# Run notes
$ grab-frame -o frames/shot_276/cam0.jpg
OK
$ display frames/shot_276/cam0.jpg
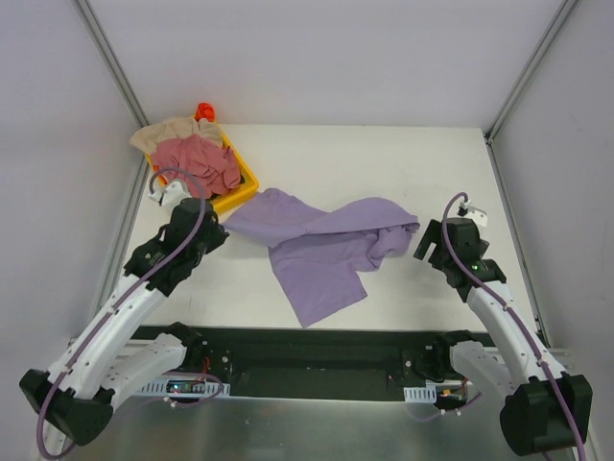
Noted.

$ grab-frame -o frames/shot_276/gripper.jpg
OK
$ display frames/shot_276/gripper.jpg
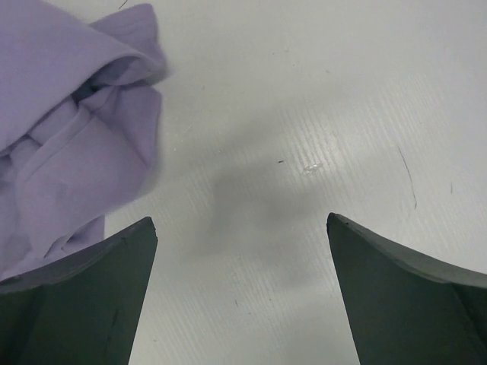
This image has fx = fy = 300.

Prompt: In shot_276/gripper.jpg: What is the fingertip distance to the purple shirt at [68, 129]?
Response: Approx. 125 millimeters.

